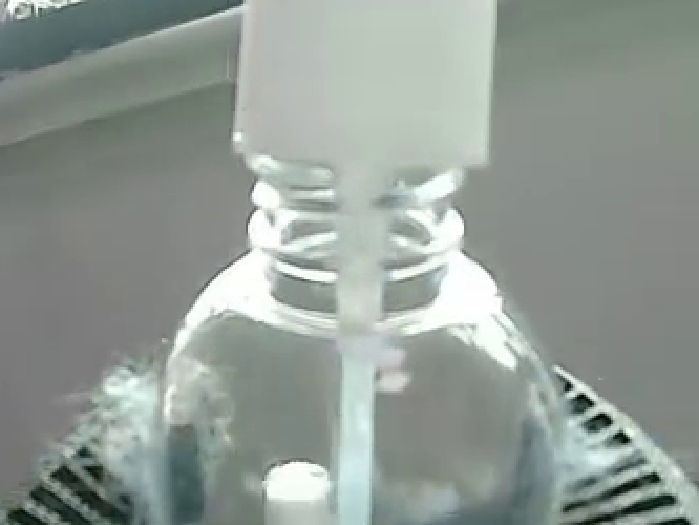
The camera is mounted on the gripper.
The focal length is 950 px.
Estimate depth: the surface at (51, 68). Give it in cm. Just the number.
42.6
Estimate depth: the capped bottle at (357, 437). Give it in cm. Just the number.
8.3
Estimate depth: the surface at (620, 198). Give it in cm. Just the number.
44.0
Estimate depth: the surface at (49, 280). Give it in cm. Just the number.
49.0
Estimate depth: the surface at (106, 309). Give it in cm. Just the number.
49.0
Estimate depth: the surface at (437, 17). Give it in cm. Just the number.
7.9
